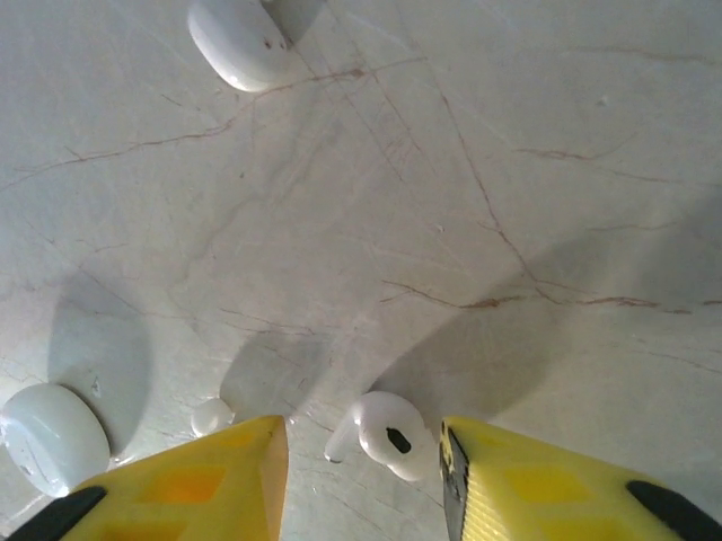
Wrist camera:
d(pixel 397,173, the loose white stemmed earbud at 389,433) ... 6 centimeters.
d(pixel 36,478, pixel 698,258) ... 23 centimeters.
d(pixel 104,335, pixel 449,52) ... 15 centimeters.
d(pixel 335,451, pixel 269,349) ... 3 centimeters.
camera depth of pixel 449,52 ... 8 centimeters.
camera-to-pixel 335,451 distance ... 13 centimeters.
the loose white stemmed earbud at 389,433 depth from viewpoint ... 11 centimeters.
